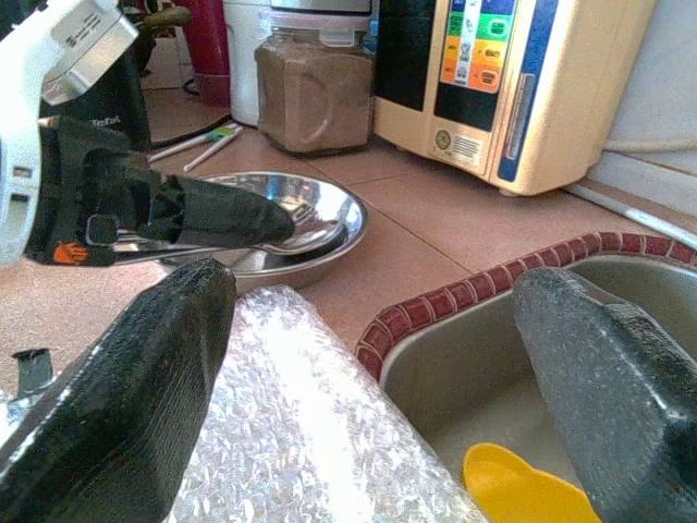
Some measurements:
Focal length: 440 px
Question: Range to the point at (417, 289)? No need to be exact.
Answer: 0.29m

Question: In this picture, how far from the camera is the point at (624, 413)? No need to be exact.
Answer: 0.06m

Question: What is the distance between the camera and the point at (392, 295)? No need to be exact.
Answer: 0.28m

Question: Estimate the camera's range to the point at (380, 207). No need to be exact.
Answer: 0.40m

Question: Give the range difference of the point at (445, 154) relative to the point at (270, 240). No need to be exact.
Answer: 0.17m

Question: distance from camera to the point at (635, 505)? No need to be exact.
Answer: 0.06m

Question: how far between the point at (624, 413) and the point at (392, 295)
No need to be exact.
Answer: 0.22m

